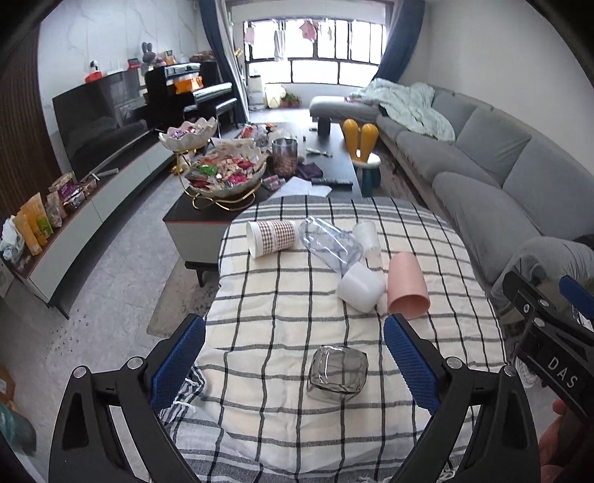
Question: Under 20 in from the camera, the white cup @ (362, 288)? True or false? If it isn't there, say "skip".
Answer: True

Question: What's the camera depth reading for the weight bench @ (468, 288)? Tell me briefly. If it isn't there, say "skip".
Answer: skip

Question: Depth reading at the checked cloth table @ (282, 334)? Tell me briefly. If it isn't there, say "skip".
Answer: Roughly 13.5 in.

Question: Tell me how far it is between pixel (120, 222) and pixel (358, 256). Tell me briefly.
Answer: Roughly 70.6 in in a straight line.

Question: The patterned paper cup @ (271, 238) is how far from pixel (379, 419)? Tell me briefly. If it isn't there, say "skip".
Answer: Just about 14.0 in.

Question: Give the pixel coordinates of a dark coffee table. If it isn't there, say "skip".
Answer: (334, 164)

